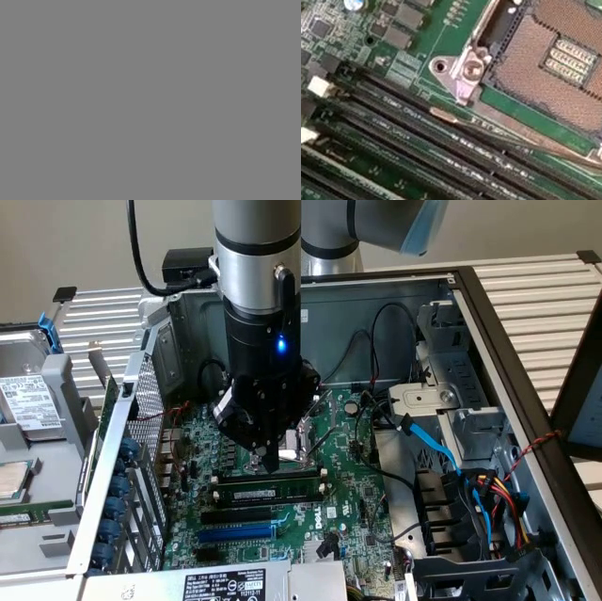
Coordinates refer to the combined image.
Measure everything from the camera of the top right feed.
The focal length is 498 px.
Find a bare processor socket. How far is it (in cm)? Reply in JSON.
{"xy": [572, 58], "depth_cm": 21.2}
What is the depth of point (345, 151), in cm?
20.0
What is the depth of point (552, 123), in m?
0.214
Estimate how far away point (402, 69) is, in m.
0.216
